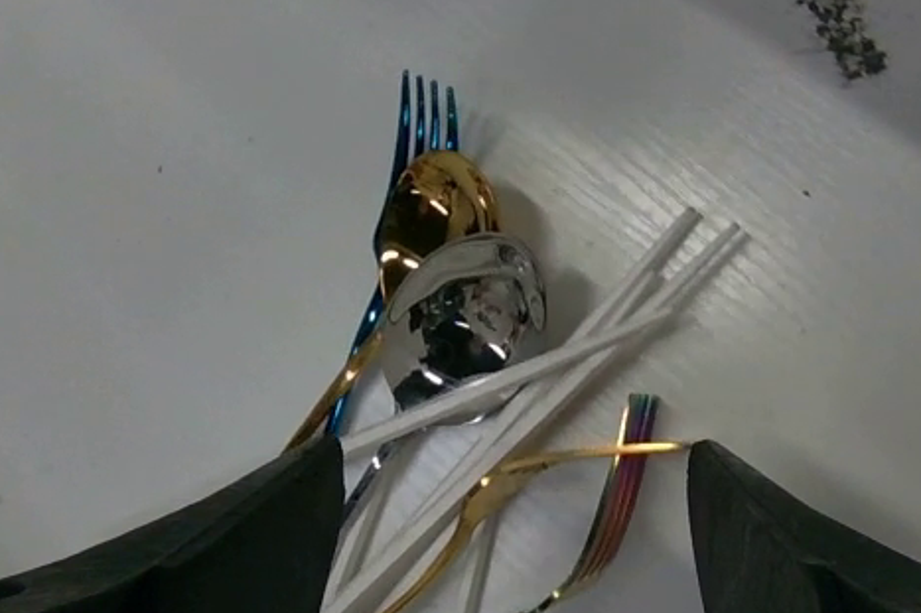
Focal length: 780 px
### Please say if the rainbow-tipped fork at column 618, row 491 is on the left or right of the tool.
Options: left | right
right

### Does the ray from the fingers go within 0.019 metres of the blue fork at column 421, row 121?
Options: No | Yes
No

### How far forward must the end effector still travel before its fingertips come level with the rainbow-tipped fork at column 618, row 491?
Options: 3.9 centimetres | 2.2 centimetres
2.2 centimetres

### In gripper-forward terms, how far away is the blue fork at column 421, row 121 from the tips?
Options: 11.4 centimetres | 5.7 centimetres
11.4 centimetres

